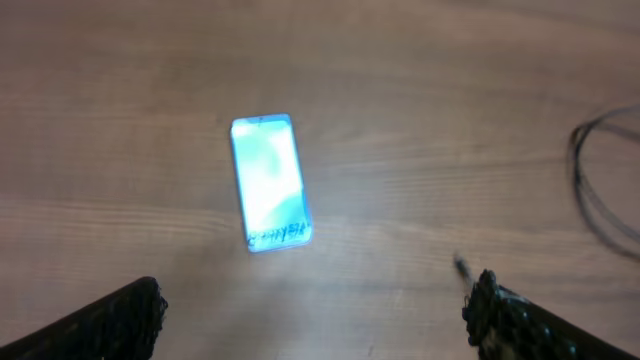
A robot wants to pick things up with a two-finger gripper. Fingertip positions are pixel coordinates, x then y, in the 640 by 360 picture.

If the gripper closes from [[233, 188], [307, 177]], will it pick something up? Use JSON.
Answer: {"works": true}

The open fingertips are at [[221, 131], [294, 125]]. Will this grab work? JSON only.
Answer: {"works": false, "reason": "off_balance"}

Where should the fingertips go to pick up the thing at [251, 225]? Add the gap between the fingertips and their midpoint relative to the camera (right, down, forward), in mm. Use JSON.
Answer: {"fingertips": [[232, 187], [307, 176]], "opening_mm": 90, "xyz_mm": [-60, 2, 392]}

